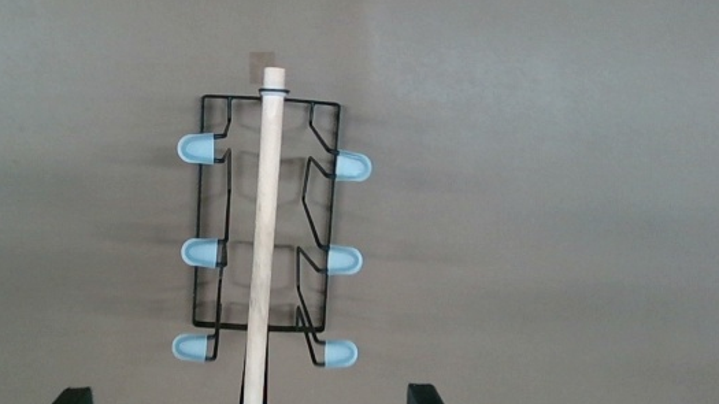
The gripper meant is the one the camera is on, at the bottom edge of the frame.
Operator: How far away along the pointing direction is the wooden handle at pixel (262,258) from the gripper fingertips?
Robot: ~174 millimeters.
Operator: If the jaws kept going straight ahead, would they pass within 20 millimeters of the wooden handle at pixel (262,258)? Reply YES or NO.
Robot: YES.
